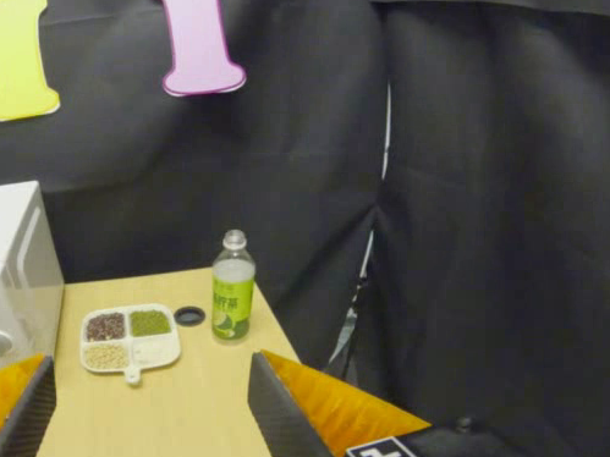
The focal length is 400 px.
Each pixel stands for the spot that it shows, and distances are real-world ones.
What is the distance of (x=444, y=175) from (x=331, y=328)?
0.665m

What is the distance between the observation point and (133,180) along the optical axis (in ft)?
2.452

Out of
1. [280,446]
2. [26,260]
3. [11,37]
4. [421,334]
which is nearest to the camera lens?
[280,446]

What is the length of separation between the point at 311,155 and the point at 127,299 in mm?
535

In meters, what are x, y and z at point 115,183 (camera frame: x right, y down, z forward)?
(-0.389, -0.106, 0.734)

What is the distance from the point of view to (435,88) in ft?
2.459

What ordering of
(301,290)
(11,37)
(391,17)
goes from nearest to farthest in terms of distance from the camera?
(11,37) < (391,17) < (301,290)

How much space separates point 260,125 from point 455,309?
631 mm

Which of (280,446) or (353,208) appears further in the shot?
(353,208)

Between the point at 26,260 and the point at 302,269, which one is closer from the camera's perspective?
the point at 26,260

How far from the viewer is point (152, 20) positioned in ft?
2.048

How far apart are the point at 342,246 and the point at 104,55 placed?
30.85 inches

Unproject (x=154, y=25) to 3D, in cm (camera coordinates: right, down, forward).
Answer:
(-25.5, -45.7, 63.0)

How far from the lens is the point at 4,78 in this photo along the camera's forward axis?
53.9cm

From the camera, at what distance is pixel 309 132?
867 mm

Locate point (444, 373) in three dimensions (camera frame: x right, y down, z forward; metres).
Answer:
(0.380, 0.382, 0.864)

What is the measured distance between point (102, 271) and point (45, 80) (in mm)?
512

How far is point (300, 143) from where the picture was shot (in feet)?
2.856

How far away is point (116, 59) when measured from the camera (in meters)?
0.628

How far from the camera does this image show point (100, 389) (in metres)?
0.463

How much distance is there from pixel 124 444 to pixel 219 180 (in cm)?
62.2

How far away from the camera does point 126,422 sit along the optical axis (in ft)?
1.392
